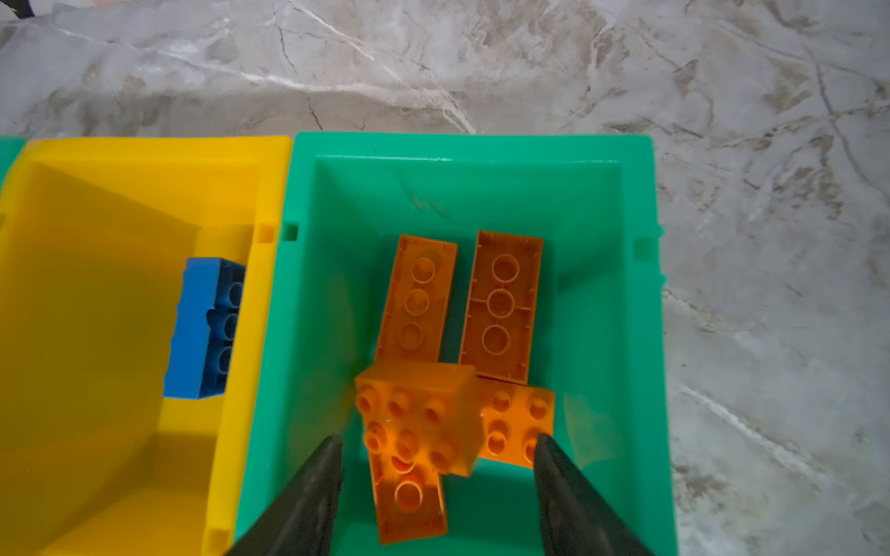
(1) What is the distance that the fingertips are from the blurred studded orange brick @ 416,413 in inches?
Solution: About 0.7 inches.
